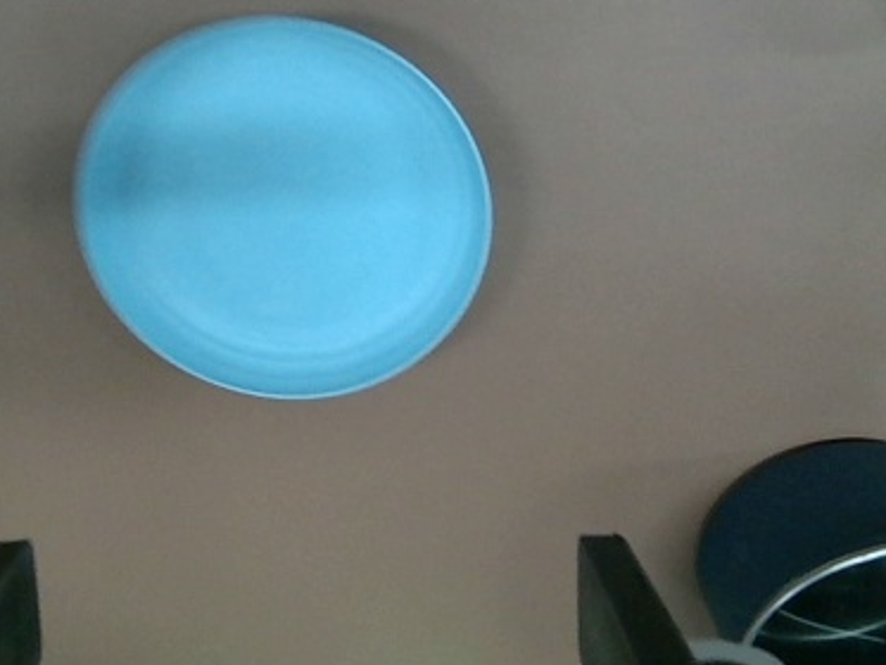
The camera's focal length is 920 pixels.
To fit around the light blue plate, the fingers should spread 20.7 cm.
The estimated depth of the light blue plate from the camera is 46.6 cm.
